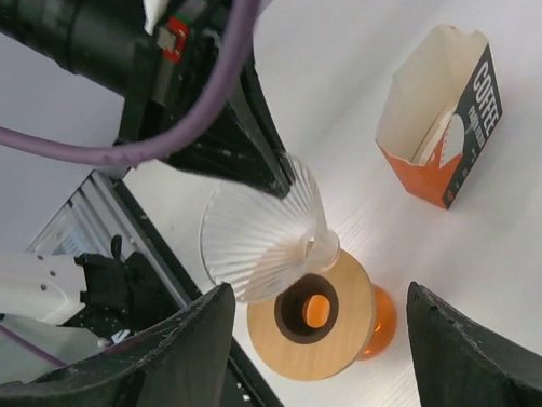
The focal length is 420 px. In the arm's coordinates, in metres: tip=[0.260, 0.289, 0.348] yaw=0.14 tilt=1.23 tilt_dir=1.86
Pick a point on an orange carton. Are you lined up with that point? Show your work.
Orange carton: at (445, 124)
Spot straight below the gripper: (444, 349)
Gap right in the image ≈ 0.031 m
Gap up in the image ≈ 0.191 m
Image right, in the arm's axes = (cos(yaw), sin(yaw)) = (cos(0.14), sin(0.14)) = (0.990, 0.140)
Image up, in the arm's axes = (-sin(yaw), cos(yaw)) = (-0.140, 0.990)
Move = gap right × image right + gap up × image up = 0.031 × (0.990, 0.140) + 0.191 × (-0.140, 0.990) = (0.004, 0.193) m
Target = tip + move = (0.260, 0.289) + (0.004, 0.193) = (0.264, 0.482) m
Length of the move = √(0.004² + 0.193²) = 0.193 m
Lined up (within 0.02 m)? 0.193 ≥ 0.02, so no
